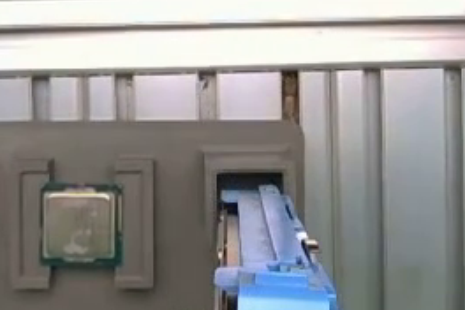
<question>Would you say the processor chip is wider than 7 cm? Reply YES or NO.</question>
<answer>NO</answer>
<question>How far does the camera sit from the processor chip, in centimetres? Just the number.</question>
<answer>31.2</answer>
